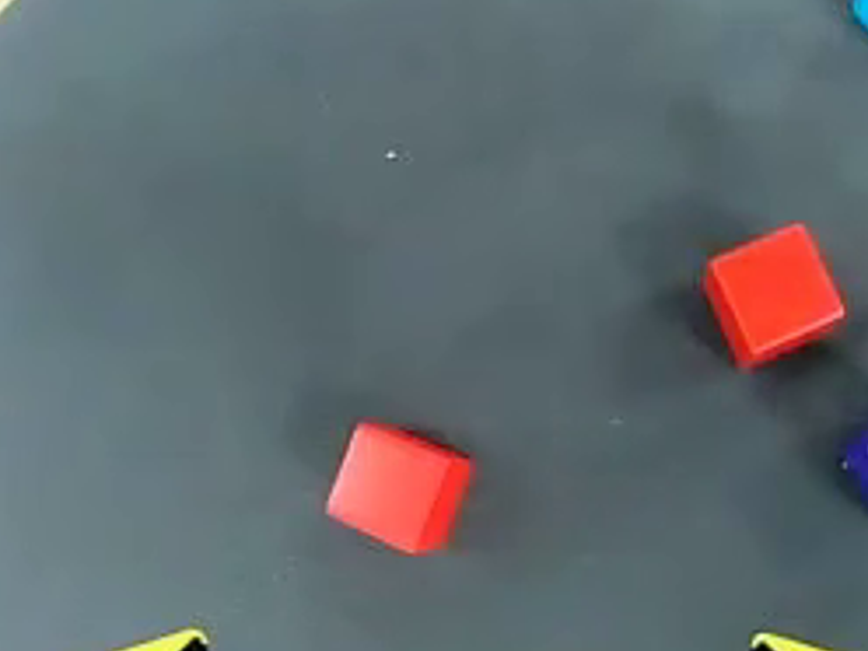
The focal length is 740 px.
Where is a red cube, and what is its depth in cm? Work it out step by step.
Location: (397, 491)
Edges: (379, 539), (418, 438)
Size in pixels = √((418 - 379)² + (539 - 438)²) = 108 px
Physical size ≈ 3.2 cm
Distance from the camera = focal length · physical size / size in pixels = 740 · 3.2 / 108 = 21.9 cm
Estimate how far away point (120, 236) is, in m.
0.281
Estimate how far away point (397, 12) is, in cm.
26.5
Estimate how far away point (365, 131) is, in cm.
26.0
